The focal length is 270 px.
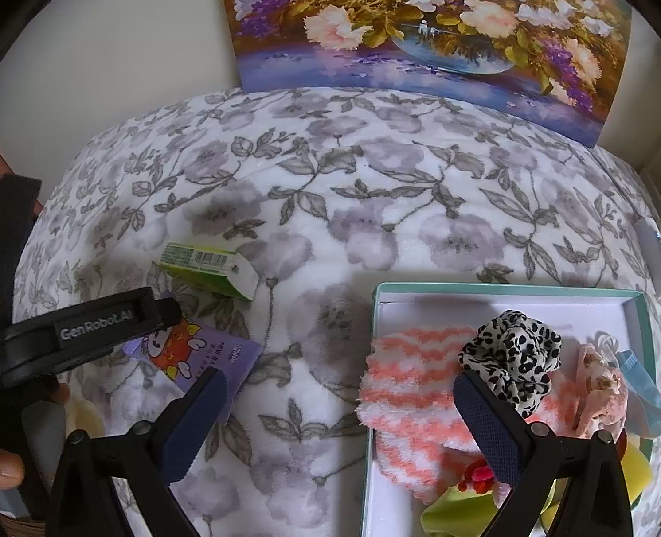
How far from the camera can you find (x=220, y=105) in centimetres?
34.7

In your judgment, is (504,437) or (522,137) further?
(522,137)

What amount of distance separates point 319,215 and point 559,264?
0.227 m

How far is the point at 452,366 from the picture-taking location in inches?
5.11

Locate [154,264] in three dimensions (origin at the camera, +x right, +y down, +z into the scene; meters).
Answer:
(-0.169, -0.007, 0.224)

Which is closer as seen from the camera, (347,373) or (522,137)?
(347,373)

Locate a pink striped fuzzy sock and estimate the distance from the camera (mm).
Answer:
[413,403], 115 mm

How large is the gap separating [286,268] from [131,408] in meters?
0.185

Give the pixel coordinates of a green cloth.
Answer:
(457, 514)

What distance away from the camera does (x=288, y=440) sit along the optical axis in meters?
0.152

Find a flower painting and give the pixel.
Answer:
(422, 36)

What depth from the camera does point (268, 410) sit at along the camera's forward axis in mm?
162

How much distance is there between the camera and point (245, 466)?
0.144m

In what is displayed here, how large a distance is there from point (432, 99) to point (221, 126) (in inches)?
11.38

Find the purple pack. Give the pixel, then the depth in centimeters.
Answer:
(209, 355), 16.4 centimeters

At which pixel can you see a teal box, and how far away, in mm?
(510, 290), 157 mm

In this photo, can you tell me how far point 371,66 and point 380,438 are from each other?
1.350 feet

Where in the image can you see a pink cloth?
(599, 390)

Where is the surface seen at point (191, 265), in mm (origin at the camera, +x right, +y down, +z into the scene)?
(-92, -4, 164)

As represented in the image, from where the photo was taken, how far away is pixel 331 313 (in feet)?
0.618

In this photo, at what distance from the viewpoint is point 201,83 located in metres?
0.381

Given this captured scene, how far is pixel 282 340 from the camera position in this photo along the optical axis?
0.599 ft

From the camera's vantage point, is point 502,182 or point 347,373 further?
point 502,182
